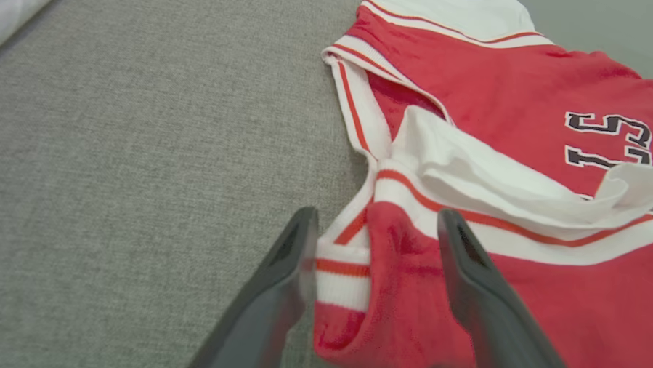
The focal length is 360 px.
[request] Camera-to-surface at (x=474, y=280) range?
A: 8 cm
B: 4 cm
[reply] A: 8 cm
[request] Which of the surface at (x=339, y=87) and the surface at (x=557, y=86) is at the front, depth-wise?
A: the surface at (x=557, y=86)
B: the surface at (x=339, y=87)
[reply] B: the surface at (x=339, y=87)
[request] Need to know the nearer one: the surface at (x=440, y=124) or the surface at (x=130, y=302).
A: the surface at (x=130, y=302)
B: the surface at (x=440, y=124)
[reply] A: the surface at (x=130, y=302)
[request] Compute the depth of the surface at (x=300, y=341) in camera coordinates.
A: 12 cm
B: 8 cm
[reply] A: 12 cm
[request] How far does the surface at (x=553, y=274) lie from the point of view of this shot?
A: 14 cm
B: 9 cm
[reply] A: 14 cm
[request] how far is the surface at (x=474, y=280) from the surface at (x=300, y=341) in real life
A: 7 cm
B: 12 cm
C: 21 cm
[reply] A: 7 cm
[request] Estimate, in the real 3D scene, the distance from the surface at (x=557, y=86) to the surface at (x=553, y=274).
A: 15 cm
B: 7 cm
C: 3 cm
D: 32 cm
[reply] A: 15 cm
